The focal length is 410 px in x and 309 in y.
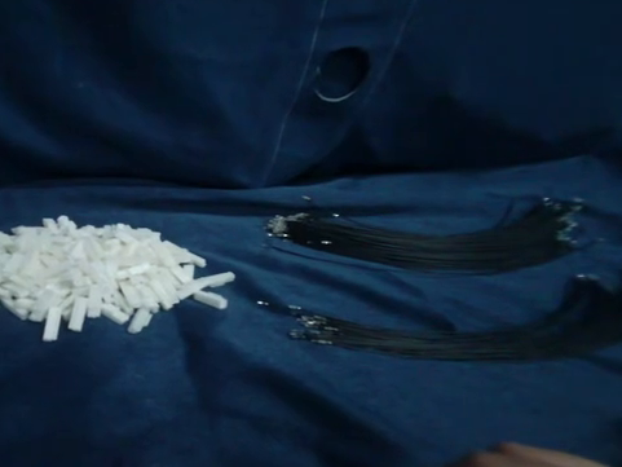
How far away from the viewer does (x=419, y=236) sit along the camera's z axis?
1.505 feet

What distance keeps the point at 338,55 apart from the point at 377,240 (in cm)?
20.9

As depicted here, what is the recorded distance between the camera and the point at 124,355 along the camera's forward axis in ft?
0.74

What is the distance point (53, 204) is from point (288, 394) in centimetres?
30.3

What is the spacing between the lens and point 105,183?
1.237ft

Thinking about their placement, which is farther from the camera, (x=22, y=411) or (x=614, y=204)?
(x=614, y=204)

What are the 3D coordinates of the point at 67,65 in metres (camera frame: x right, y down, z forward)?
(-0.183, -0.181, 0.298)

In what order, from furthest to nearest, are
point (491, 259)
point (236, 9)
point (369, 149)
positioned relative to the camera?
1. point (369, 149)
2. point (491, 259)
3. point (236, 9)

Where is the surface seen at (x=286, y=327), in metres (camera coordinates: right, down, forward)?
(-0.015, 0.084, 0.290)

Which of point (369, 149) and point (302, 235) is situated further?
point (369, 149)

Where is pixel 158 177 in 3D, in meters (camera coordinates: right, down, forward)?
(-0.144, -0.077, 0.396)

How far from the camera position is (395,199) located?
19.87 inches

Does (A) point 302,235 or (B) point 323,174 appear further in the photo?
(B) point 323,174

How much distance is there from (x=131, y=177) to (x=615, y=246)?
43.8 centimetres

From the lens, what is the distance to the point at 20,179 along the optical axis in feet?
1.14

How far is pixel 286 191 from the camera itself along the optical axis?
0.45 metres

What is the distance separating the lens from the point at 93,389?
0.20m

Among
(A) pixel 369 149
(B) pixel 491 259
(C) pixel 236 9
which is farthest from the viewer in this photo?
(A) pixel 369 149

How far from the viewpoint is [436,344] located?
0.31m

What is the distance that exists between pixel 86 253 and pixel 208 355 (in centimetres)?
13.6

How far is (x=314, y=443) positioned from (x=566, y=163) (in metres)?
0.55

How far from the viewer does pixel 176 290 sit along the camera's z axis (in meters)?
0.28

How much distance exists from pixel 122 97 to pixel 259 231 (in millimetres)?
199
